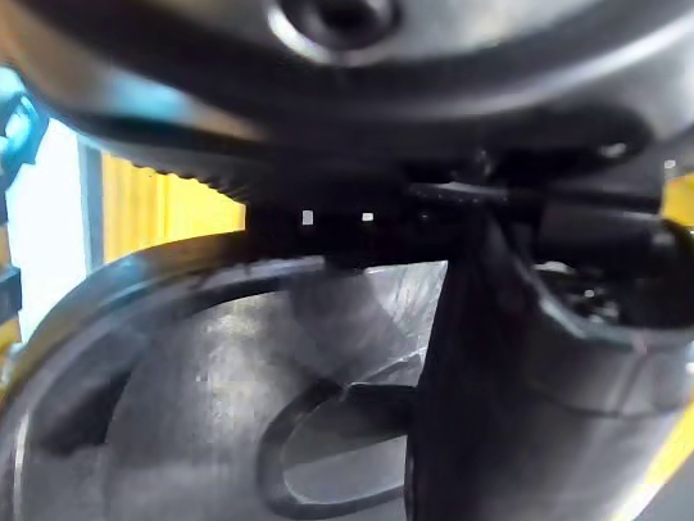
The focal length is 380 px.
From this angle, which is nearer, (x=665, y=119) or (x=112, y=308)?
(x=665, y=119)

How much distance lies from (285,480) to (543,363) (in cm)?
9.8

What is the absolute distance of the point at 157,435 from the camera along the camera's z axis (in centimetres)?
10.2

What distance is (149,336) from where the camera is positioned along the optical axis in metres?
0.093

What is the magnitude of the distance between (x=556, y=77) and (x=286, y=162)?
4.0 centimetres

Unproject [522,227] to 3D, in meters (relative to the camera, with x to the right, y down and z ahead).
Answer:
(0.029, -0.005, 0.061)

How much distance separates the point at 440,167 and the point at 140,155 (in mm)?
50

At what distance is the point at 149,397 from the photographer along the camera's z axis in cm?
9.9

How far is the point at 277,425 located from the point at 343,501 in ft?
0.127

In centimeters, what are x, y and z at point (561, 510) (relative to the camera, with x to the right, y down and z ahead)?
(3.9, 4.5, 6.5)

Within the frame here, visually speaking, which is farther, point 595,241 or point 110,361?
point 110,361

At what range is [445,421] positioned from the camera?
0.076 meters

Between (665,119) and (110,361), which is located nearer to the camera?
(665,119)

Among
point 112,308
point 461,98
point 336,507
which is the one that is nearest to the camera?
point 461,98

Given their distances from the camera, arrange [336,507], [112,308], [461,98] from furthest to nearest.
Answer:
1. [336,507]
2. [112,308]
3. [461,98]

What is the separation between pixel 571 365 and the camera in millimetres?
51

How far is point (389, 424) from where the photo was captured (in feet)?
0.391

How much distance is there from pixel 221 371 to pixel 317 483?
5.2 centimetres

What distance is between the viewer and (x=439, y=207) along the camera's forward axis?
0.070 meters

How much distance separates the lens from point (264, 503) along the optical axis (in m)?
0.119

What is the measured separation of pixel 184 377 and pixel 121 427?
0.062ft

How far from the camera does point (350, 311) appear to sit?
0.108 metres

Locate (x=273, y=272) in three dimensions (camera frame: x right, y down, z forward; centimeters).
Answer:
(-1.7, 0.3, 9.1)
